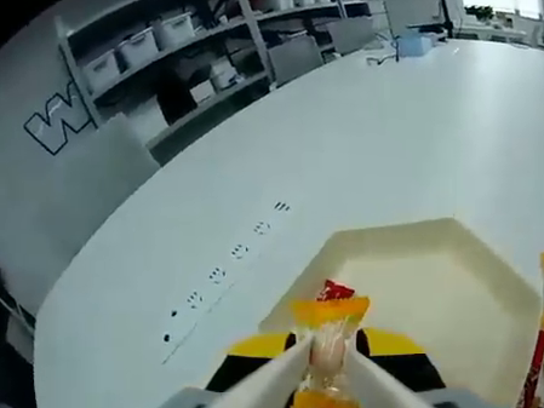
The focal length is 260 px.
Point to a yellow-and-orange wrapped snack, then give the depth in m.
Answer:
(327,346), 0.116 m

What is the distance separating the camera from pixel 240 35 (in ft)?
7.162

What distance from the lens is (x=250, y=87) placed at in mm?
2236

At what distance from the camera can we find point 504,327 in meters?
0.111

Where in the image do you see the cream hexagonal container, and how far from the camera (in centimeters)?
(451, 291), 15.7 centimeters

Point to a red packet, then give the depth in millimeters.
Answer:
[337,289], 198 millimeters

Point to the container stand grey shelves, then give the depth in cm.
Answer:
[196,36], 159.2 cm

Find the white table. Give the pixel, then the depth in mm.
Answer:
(414, 145), 333 mm

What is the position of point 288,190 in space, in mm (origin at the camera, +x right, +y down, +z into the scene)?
(24, -19, 370)

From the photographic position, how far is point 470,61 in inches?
23.38

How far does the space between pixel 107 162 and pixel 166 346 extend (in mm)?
755

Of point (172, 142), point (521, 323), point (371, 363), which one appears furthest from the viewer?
point (172, 142)

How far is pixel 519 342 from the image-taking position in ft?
0.297

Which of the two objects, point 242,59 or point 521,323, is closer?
point 521,323

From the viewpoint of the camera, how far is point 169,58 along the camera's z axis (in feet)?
5.660

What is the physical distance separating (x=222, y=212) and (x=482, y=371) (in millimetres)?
384

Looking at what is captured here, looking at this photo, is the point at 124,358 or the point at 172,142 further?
the point at 172,142

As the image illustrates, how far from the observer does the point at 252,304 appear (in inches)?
9.56

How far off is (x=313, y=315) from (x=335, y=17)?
3795 millimetres

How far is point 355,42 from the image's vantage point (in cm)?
205.2

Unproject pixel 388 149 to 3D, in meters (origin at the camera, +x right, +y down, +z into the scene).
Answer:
(0.172, -0.085, 0.351)

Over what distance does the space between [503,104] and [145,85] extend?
7.250 feet
